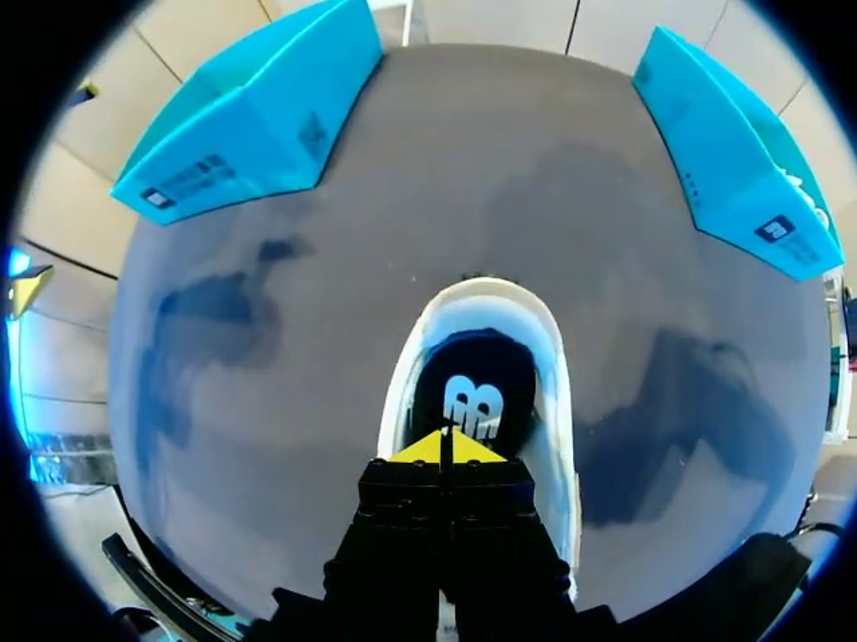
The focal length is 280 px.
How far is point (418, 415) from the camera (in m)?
0.123
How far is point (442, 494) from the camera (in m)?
0.072
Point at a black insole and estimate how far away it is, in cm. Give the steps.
Location: (486, 357)
Edges: (416, 383), (533, 398)
Apparent size = √((533 − 416)² + (398 − 383)²) = 118 px
Actual size ≈ 5.2 cm
Distance = focal length × actual size ÷ apparent size = 280 × 5.2 ÷ 118 = 12.3 cm
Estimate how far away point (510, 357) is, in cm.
11.5
